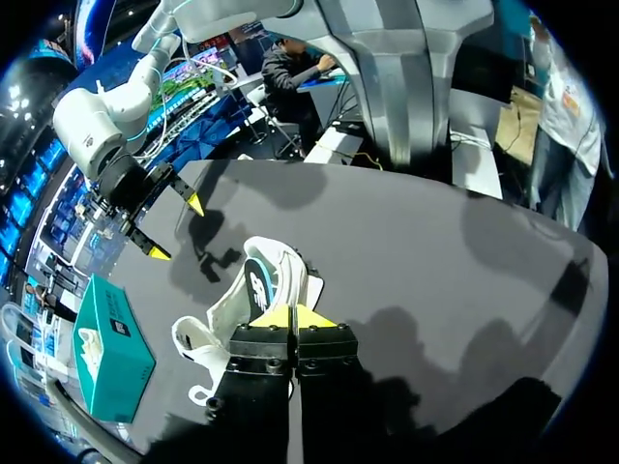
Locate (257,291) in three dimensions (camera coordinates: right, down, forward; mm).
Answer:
(-55, 73, 238)

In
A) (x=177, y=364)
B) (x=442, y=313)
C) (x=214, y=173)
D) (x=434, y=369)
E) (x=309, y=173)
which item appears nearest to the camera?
(x=434, y=369)

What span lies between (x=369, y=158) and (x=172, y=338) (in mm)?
868

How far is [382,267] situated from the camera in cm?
28.5

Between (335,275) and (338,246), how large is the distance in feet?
0.17

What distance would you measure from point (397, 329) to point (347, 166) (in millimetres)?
342

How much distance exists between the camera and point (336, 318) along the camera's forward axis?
0.27m

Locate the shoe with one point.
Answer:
(276, 281)

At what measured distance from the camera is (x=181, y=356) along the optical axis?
302 millimetres

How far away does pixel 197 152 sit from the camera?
7.187 feet

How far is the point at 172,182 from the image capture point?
0.26 meters

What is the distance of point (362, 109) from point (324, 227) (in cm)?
54.6

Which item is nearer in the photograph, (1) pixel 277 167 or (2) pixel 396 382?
(2) pixel 396 382

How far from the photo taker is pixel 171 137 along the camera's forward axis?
186.4 cm

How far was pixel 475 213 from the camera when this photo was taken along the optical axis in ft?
0.86

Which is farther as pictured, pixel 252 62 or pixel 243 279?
pixel 252 62

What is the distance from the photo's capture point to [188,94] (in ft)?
5.90

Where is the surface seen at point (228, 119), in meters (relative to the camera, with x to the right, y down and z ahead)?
(-0.987, -1.490, 2.305)
